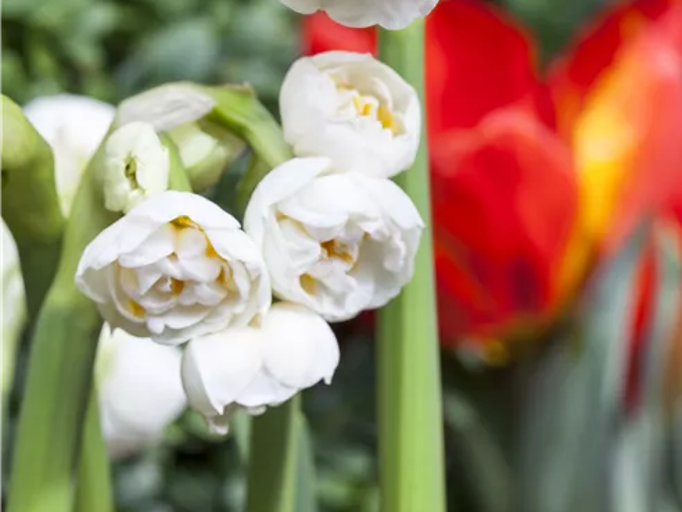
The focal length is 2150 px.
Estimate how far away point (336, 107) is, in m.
0.35
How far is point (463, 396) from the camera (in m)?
0.56
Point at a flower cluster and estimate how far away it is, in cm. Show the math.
Position in the image: (276, 246)
Edge pixels: (115, 410), (415, 96)
Apparent span = √((415 - 115)² + (410 - 96)²) = 434 px
True span ≈ 6.9 cm
Depth = focal length · true span / apparent span = 2150 · 6.9 / 434 = 34.2 cm
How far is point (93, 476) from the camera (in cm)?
38.7
